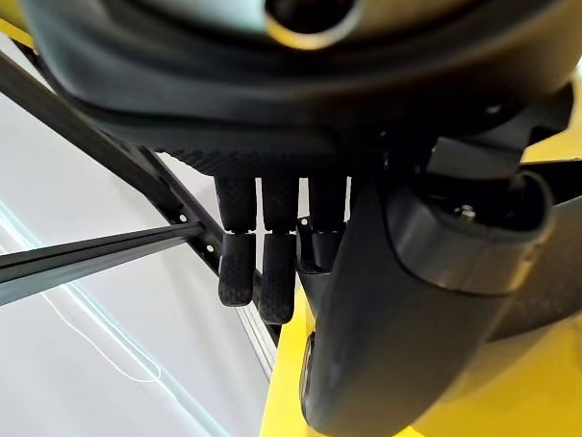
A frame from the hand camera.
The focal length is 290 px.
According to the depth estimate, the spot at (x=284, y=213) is 14.4 cm from the camera.
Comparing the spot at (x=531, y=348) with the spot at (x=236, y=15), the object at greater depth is the spot at (x=531, y=348).
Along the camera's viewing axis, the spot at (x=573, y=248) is 7.7 cm out.
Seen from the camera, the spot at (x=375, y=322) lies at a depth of 6.2 cm.
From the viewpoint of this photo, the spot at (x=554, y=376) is 11.4 cm away.
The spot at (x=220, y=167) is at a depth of 9.3 cm.
